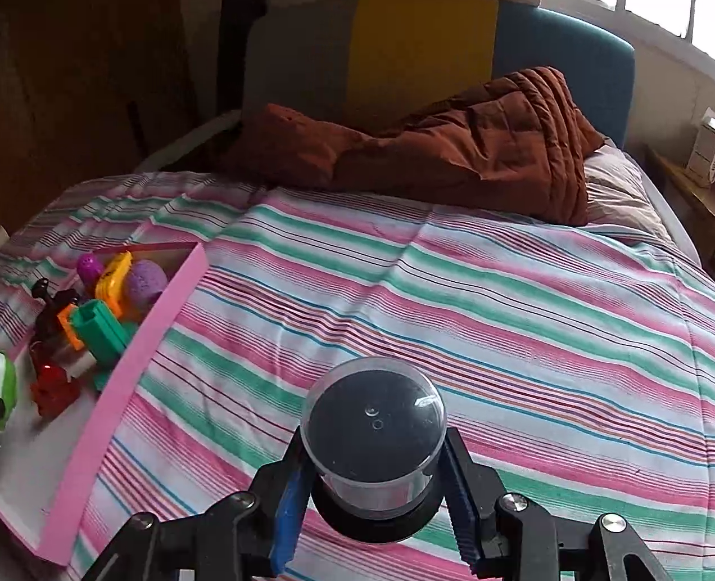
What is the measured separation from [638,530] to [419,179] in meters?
0.392

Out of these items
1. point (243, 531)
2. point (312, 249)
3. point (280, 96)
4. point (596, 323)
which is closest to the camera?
point (243, 531)

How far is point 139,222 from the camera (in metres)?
0.425

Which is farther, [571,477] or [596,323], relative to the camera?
[596,323]

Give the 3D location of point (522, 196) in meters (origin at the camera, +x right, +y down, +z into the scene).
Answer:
(0.192, -0.118, 0.368)

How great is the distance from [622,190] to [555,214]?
195 mm

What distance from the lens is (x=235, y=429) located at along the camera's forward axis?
0.654 feet

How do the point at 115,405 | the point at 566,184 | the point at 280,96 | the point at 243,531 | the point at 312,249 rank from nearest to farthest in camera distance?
1. the point at 243,531
2. the point at 115,405
3. the point at 312,249
4. the point at 566,184
5. the point at 280,96

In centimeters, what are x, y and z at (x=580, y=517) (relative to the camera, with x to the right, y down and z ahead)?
(13.6, 13.3, 14.3)

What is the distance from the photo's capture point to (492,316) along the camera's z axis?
26.8 cm

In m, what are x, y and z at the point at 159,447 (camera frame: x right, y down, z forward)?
(-0.134, 0.098, 0.186)

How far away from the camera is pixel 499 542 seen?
58 millimetres

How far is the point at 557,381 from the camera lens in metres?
0.220

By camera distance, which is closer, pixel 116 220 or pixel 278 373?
pixel 278 373

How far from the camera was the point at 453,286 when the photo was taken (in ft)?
0.963

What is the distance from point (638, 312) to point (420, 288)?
0.767 feet

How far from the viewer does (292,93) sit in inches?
36.00

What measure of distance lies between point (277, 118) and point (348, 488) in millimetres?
430

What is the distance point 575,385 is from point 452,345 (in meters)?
0.103

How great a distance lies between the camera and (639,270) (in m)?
0.312

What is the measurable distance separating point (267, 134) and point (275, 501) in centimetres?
42.4

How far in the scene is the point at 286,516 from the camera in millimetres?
69

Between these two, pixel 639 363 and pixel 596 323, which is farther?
pixel 596 323
